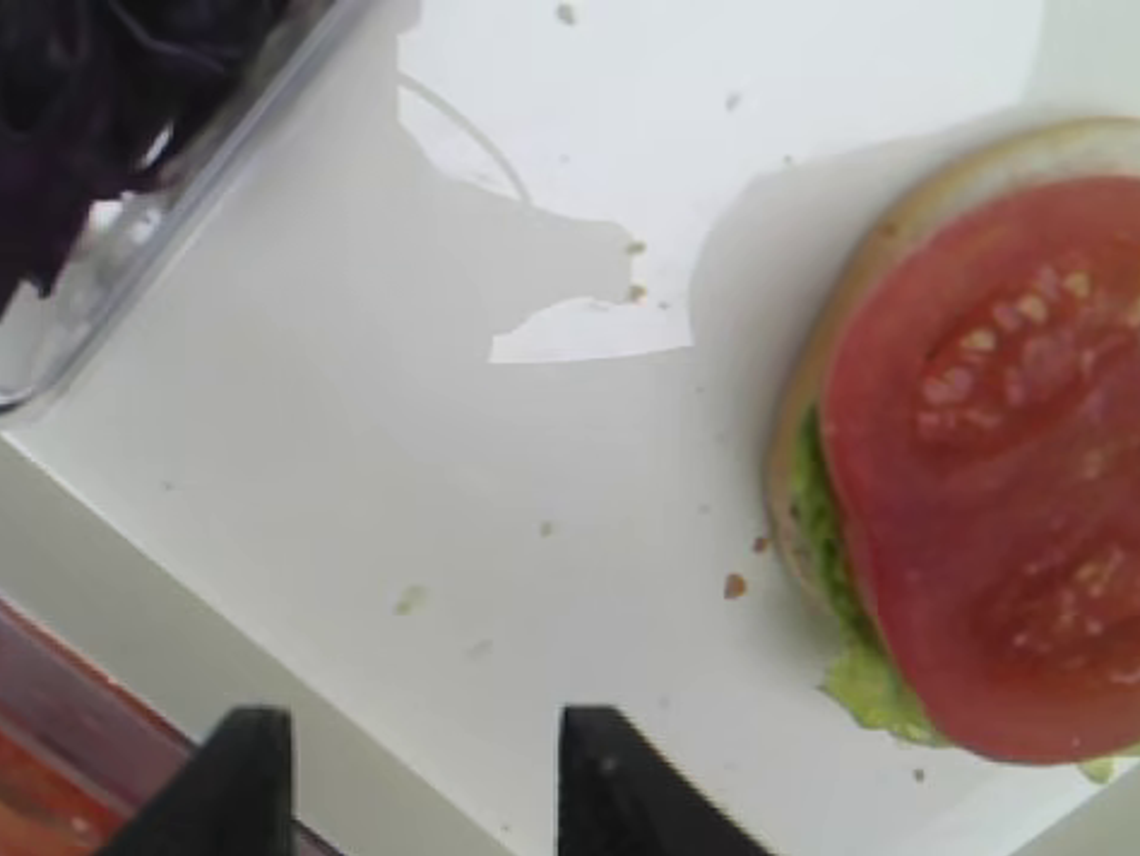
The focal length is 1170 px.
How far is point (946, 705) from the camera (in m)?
0.171
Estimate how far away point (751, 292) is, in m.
0.181
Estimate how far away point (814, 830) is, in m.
0.227
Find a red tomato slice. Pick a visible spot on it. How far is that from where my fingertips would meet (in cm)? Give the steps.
Where the fingertips would meet: at (428, 792), depth ≈ 12.1 cm
Red tomato slice: at (1006, 383), depth ≈ 15.8 cm
Forward = object depth − fingertip depth = 15.8 − 12.1 = 3.7 cm
Right of the fingertips ≈ 7.7 cm
Down from the fingertips ≈ -4.6 cm
Straight-line distance = √(forward² + right² + down²) = √(3.7² + 7.7² + (-4.6)²) = 9.7 cm
